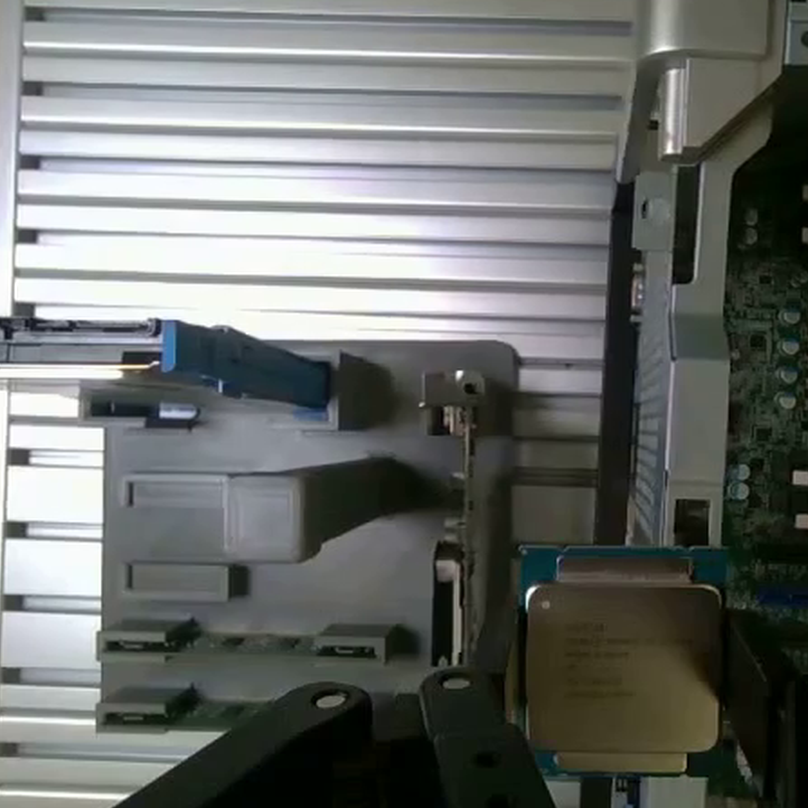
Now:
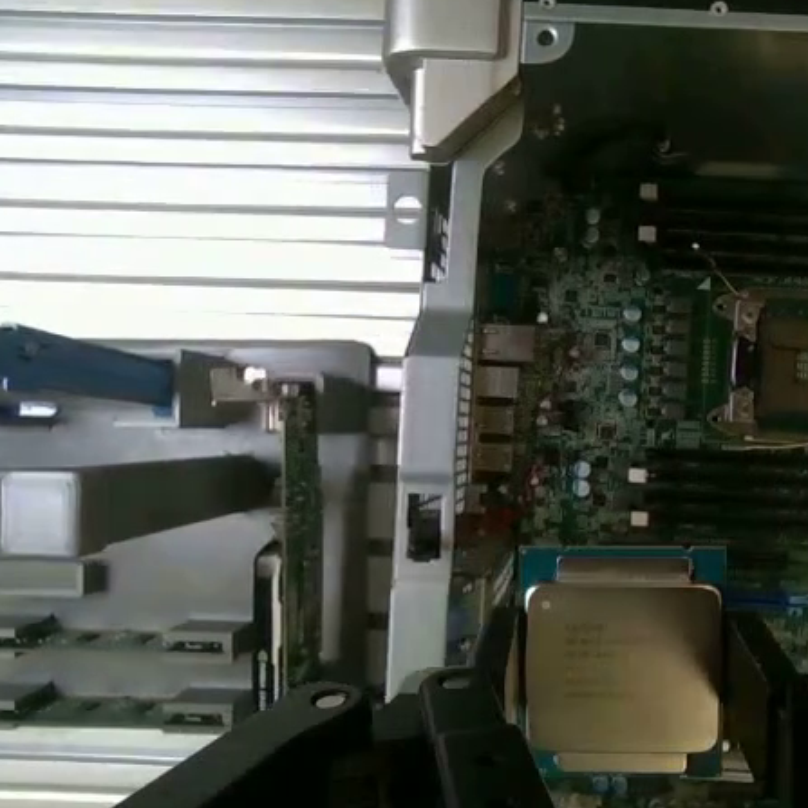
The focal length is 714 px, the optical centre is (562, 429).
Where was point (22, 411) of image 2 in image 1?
[162, 412]
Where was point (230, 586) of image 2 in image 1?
[376, 590]
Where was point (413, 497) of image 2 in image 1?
[680, 503]
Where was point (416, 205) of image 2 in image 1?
[664, 206]
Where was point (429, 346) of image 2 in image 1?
[691, 349]
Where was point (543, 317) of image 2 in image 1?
hidden
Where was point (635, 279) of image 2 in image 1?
[791, 280]
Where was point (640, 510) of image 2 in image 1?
[804, 512]
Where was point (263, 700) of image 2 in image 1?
hidden
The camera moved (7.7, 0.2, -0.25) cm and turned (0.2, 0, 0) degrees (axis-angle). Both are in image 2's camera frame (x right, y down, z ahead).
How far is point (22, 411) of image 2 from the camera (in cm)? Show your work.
Same point in image 1: (162, 412)
Lens distortion: too large to triangulate
Depth by eye ≈ 37.0 cm
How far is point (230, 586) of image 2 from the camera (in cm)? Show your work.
Same point in image 1: (376, 590)
Lens distortion: small
Corrected for the turn = (376, 590) rotated by (-0.2, 0, 0) degrees = (376, 593)
Shift in x = 376 − 230 = 146 px
Pixels from centre = 376 − 562 = -186 px
Depth = (focal length × move right − pixels from centre × move ahead) ÷ shift = (714 × 7.7 − (-186) × (-0.25)) ÷ 146 = (5497.8 − 46.5) ÷ 146 = 5451.3 ÷ 146 = 37.3 cm
